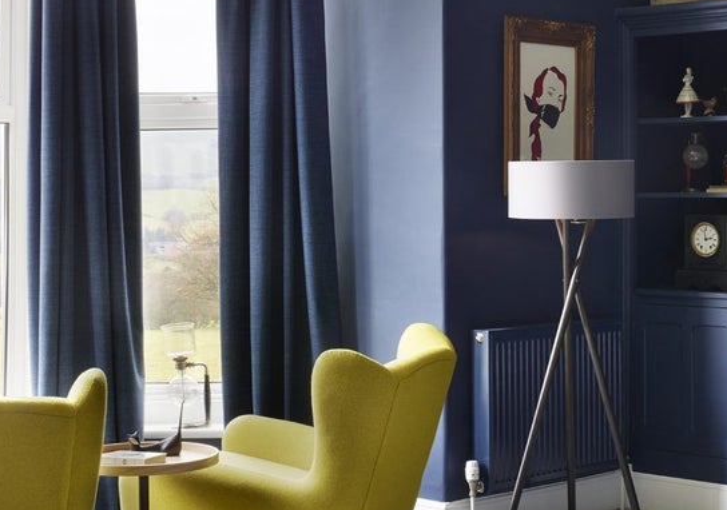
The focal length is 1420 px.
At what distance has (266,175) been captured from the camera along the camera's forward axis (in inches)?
216

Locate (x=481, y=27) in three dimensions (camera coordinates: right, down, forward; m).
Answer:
(0.45, -0.87, 5.38)

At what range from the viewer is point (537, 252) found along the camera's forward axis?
564 cm

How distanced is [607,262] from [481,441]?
39.4 inches

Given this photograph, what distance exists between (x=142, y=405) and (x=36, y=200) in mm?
870

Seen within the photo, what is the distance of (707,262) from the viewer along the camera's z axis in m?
5.78

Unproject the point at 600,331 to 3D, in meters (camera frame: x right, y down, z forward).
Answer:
(0.97, 0.32, 5.80)

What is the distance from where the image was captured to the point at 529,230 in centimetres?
560

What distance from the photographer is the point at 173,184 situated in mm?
5781

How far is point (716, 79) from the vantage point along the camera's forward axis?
6.03 metres

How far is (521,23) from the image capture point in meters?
5.48

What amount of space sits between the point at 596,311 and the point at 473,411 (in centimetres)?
78

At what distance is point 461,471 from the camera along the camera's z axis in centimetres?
539

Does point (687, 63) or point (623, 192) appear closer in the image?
point (623, 192)

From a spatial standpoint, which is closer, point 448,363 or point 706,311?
point 448,363

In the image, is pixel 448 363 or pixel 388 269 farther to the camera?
pixel 388 269

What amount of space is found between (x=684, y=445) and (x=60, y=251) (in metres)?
2.59

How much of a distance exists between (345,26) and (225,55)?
0.49 metres

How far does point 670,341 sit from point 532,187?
126 centimetres

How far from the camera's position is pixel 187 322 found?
582cm

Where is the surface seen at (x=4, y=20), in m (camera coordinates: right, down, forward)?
(-1.39, -0.91, 5.54)
